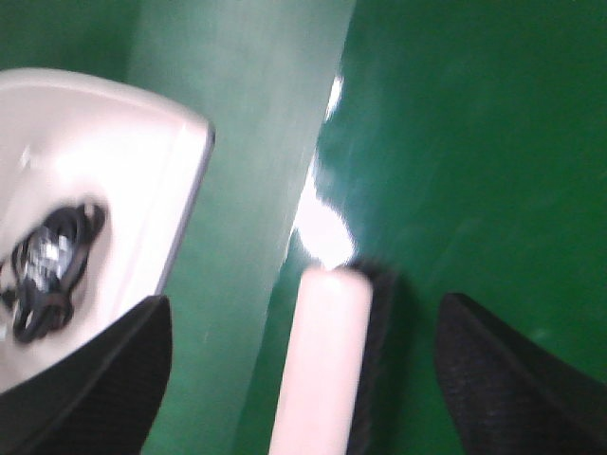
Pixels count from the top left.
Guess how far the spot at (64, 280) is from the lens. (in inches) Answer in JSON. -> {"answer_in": 12.2}
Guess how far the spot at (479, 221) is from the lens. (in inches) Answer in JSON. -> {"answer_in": 10.0}
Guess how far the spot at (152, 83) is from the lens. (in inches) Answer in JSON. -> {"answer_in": 12.7}
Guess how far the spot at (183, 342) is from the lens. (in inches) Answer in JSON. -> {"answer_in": 12.1}
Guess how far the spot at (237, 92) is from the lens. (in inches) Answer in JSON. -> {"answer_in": 11.9}
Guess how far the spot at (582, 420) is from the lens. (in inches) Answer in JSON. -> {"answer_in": 2.7}
